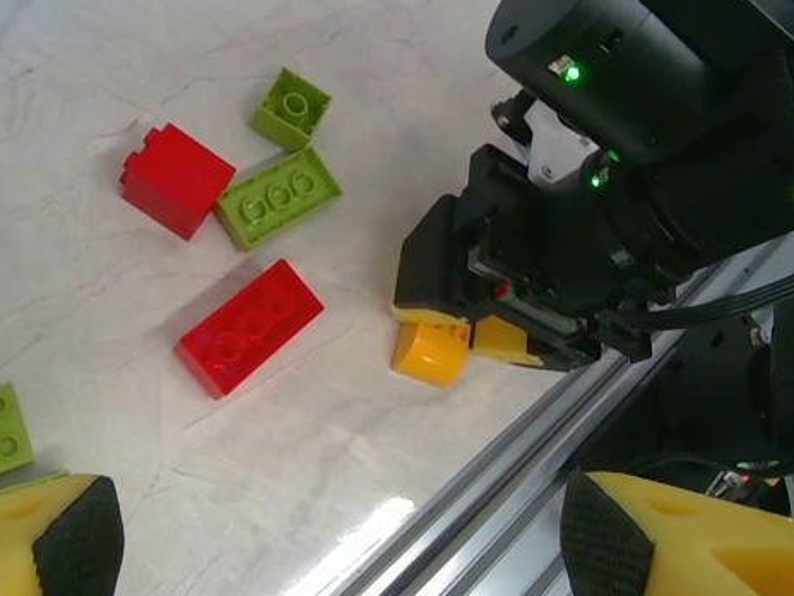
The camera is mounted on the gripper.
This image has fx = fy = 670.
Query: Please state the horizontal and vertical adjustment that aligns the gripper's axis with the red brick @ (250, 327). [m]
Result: 0.039 to the left and 0.090 down
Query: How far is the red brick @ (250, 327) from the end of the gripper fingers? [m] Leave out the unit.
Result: 0.214
